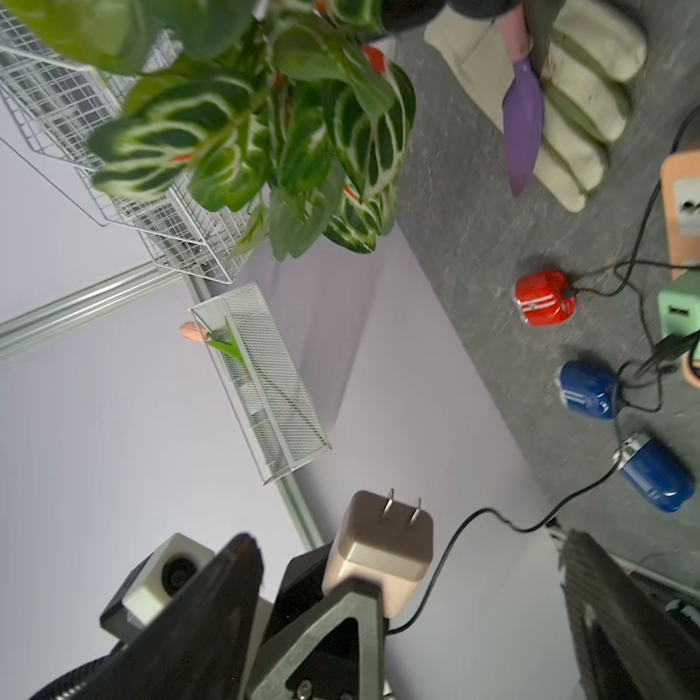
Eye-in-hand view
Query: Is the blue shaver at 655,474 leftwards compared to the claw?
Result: No
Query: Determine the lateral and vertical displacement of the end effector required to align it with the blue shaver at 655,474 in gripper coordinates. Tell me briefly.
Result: Shift 23.4 centimeters right and 20.1 centimeters down.
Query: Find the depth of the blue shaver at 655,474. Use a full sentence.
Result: From the viewpoint of this photo, the blue shaver at 655,474 is 38.7 centimeters away.
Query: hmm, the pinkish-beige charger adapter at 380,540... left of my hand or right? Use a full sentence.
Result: Relative to my fingers, the pinkish-beige charger adapter at 380,540 is on my left.
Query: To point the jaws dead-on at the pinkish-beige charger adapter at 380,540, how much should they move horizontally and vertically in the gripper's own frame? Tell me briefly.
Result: Go 1.2 centimeters left and 6.8 centimeters down.
